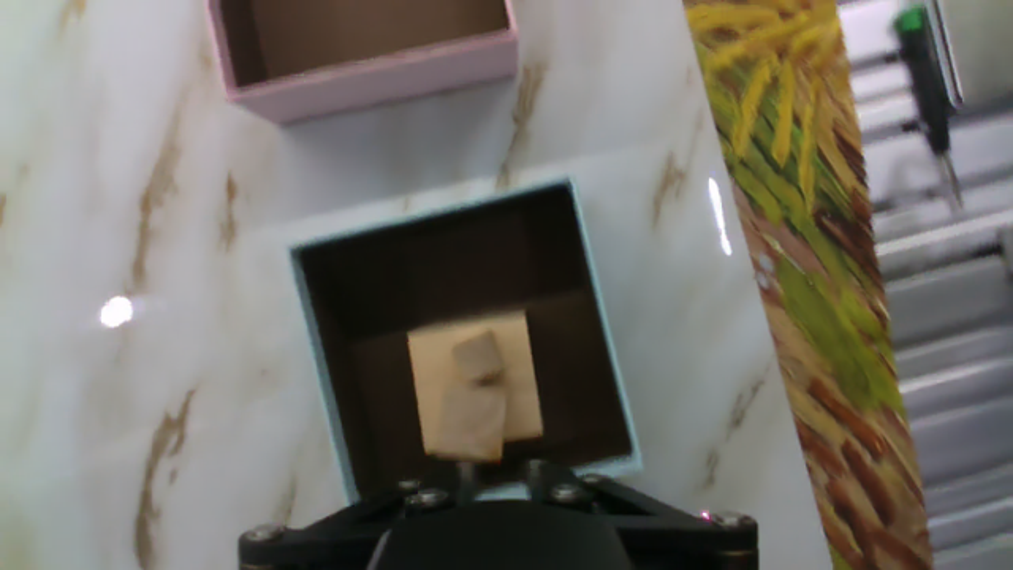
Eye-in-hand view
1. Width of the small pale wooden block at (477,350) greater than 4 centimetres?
no
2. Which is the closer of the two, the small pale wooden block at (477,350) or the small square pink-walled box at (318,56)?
the small pale wooden block
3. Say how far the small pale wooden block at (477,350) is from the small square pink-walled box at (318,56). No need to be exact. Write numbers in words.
twenty centimetres
